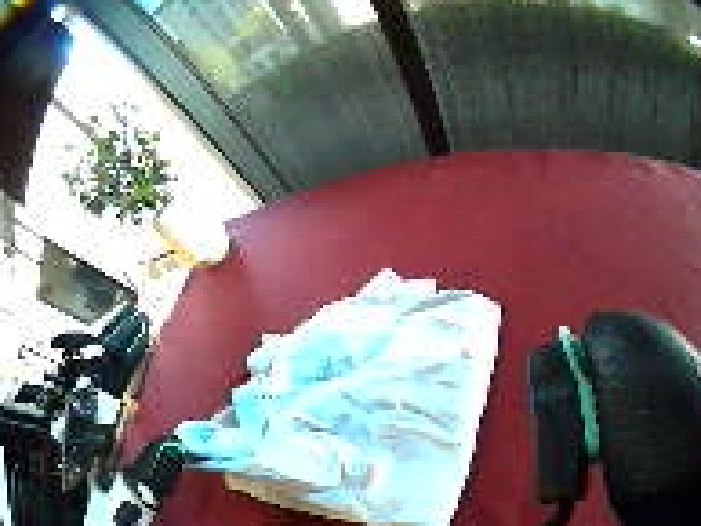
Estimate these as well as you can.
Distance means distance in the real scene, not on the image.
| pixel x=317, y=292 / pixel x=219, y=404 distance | 19 centimeters. |
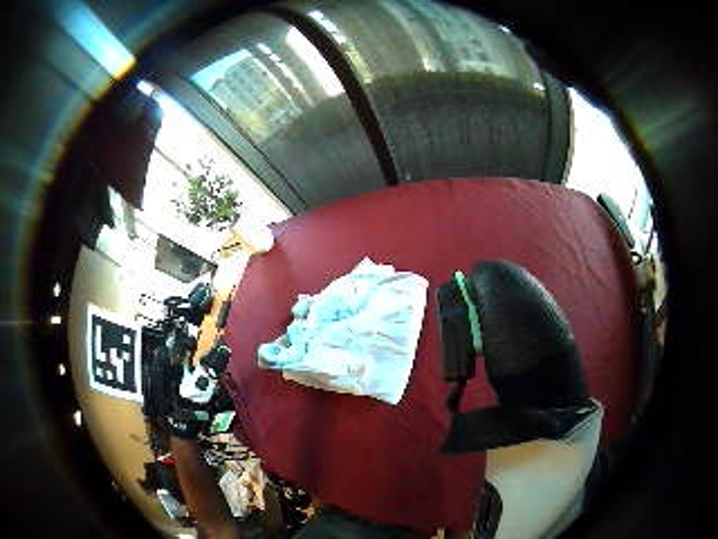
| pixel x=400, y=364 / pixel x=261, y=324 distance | 33 centimeters. |
